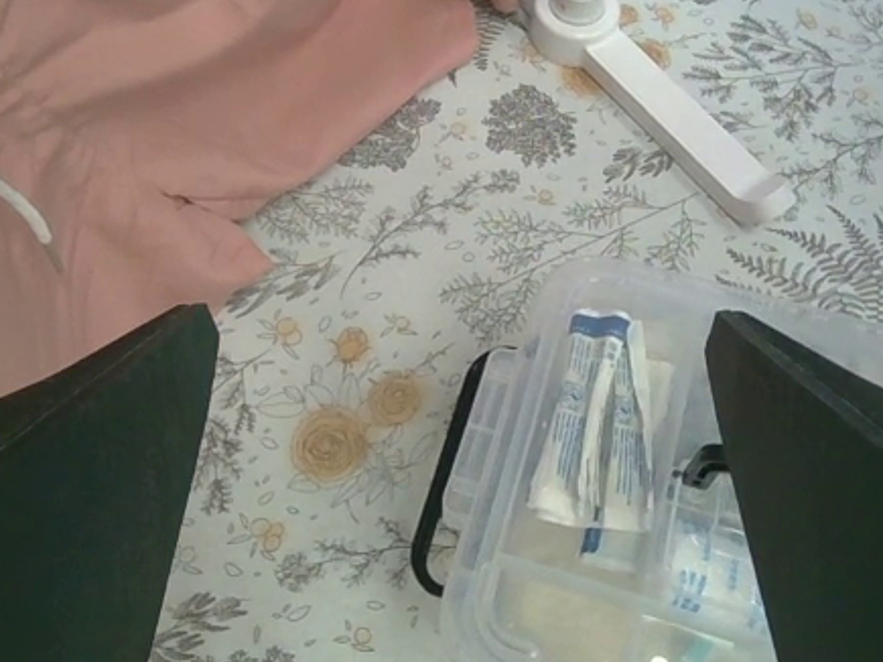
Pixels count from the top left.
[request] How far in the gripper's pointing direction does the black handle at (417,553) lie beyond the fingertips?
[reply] About 6.3 cm
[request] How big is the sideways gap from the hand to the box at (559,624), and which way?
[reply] Right by 3.0 cm
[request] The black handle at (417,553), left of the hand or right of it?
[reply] Left
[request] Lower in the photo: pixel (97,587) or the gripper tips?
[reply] Pixel (97,587)
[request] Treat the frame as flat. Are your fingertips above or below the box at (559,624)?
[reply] Above
